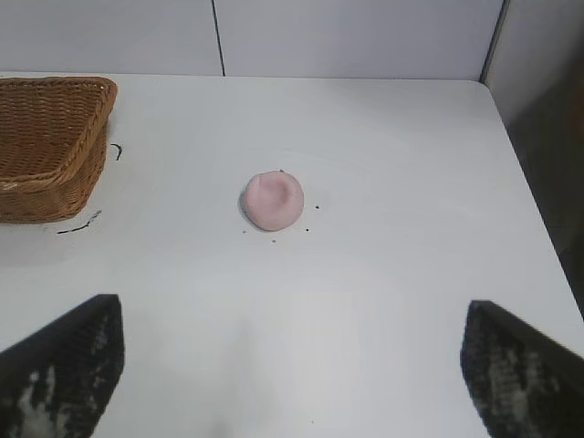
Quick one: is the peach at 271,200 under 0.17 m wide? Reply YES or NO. YES
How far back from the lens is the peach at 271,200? About 50.0 cm
